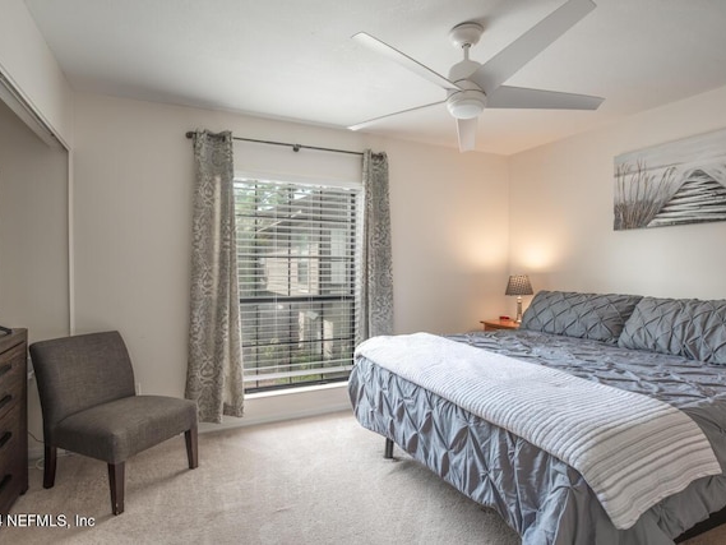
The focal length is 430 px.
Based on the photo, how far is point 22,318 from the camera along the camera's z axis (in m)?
2.78

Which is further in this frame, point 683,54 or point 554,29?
point 683,54

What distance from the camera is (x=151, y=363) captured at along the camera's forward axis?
3.15m

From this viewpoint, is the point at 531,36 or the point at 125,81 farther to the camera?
the point at 125,81

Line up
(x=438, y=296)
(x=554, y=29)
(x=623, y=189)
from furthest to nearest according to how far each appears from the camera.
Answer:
1. (x=438, y=296)
2. (x=623, y=189)
3. (x=554, y=29)

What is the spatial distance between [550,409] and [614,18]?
1.87m

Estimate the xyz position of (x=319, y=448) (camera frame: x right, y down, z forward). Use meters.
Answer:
(-0.30, 1.21, 2.95)

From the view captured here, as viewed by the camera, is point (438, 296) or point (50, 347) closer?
point (50, 347)

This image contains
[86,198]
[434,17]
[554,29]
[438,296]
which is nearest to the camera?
[554,29]

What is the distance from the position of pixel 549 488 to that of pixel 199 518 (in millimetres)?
1665

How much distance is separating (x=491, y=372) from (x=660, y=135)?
2516 millimetres

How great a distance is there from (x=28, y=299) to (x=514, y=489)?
305cm

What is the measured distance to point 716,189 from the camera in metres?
2.92

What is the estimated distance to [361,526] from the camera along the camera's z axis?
2.06m

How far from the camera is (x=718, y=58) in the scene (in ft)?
8.07

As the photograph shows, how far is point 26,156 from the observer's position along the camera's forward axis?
109 inches

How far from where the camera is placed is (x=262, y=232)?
11.5 feet

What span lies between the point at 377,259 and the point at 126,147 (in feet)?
6.94

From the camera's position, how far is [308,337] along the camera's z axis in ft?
12.1

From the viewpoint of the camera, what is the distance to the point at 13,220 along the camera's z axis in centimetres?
275

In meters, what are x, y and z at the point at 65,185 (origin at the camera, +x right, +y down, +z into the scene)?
(-1.99, -0.58, 2.88)

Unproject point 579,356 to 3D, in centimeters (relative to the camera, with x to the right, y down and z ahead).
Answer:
(127, 49, 252)

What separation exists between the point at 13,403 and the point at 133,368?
2.98 feet
